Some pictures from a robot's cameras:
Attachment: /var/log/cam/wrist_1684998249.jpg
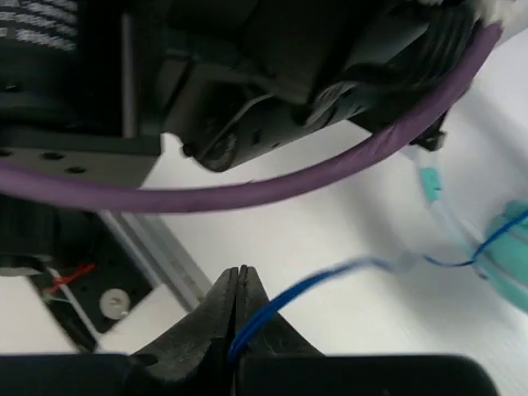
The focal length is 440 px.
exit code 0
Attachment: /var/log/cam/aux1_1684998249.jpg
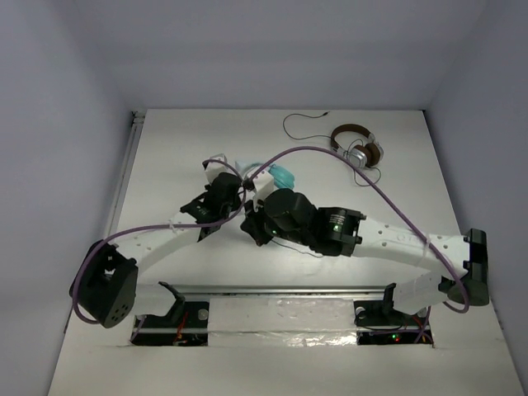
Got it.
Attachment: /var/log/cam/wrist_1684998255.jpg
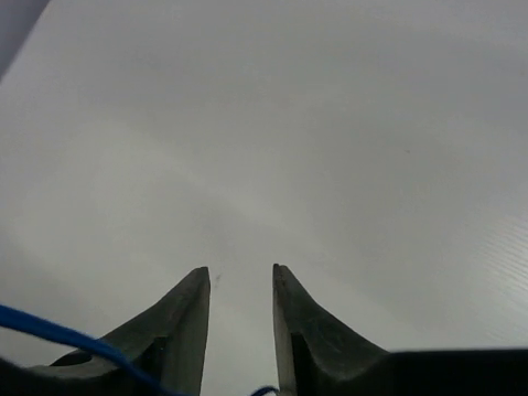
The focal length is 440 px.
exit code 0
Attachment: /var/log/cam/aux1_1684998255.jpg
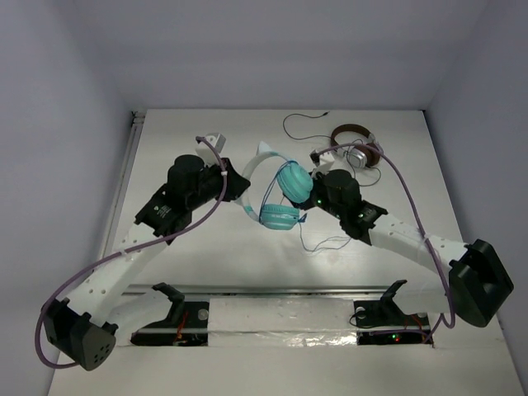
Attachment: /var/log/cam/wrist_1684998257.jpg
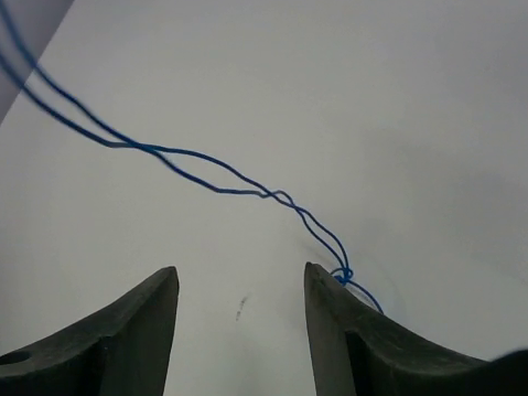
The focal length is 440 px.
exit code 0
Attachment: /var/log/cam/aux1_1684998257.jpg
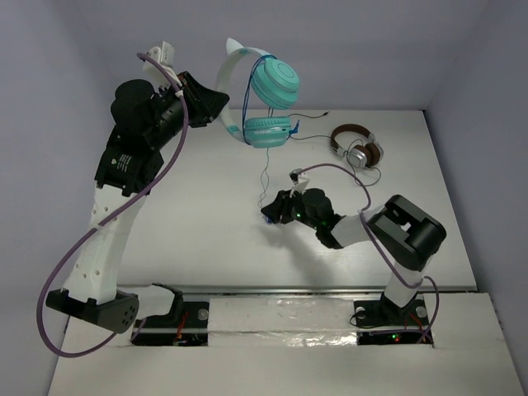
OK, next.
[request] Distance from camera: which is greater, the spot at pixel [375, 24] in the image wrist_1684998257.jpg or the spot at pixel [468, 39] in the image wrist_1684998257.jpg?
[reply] the spot at pixel [375, 24] in the image wrist_1684998257.jpg
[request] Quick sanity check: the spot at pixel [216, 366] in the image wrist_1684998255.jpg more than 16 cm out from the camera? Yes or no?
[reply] yes
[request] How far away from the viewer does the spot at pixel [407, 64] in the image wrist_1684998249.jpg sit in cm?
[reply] 12.8 cm
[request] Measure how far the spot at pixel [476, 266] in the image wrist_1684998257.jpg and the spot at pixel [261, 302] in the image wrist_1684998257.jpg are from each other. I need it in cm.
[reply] 10.5 cm
